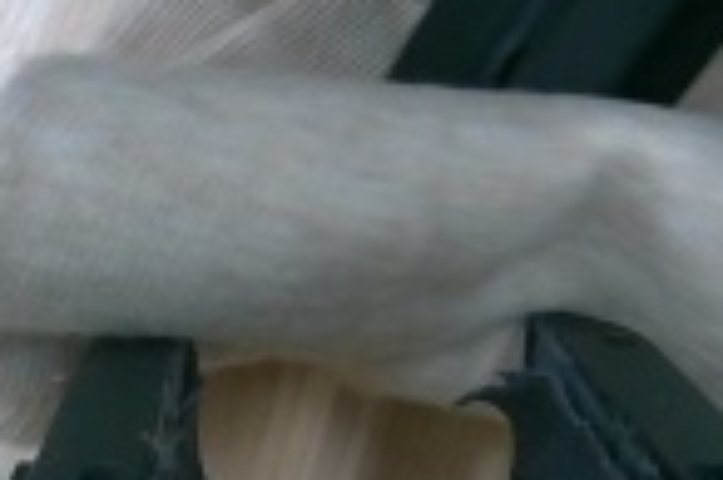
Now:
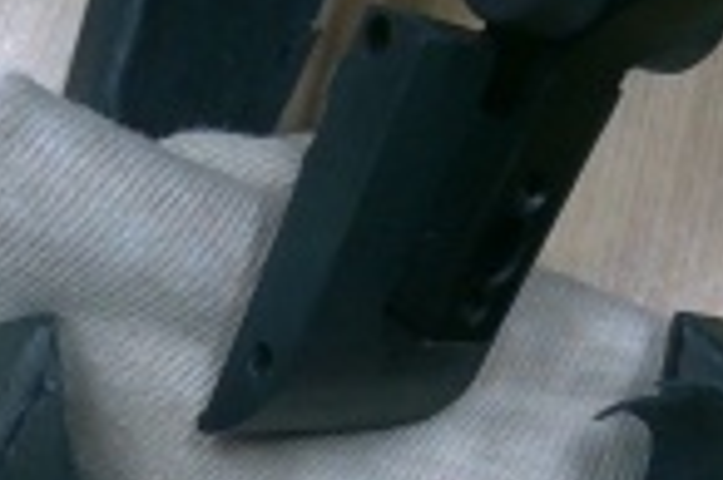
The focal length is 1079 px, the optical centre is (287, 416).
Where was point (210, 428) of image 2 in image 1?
moved
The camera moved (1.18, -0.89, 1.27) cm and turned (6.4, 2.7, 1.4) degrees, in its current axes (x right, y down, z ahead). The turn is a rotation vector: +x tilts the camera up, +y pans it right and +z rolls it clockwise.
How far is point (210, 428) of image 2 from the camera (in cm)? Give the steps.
In image 1: it moved, so can't triangulate
Depth ≈ 9.8 cm
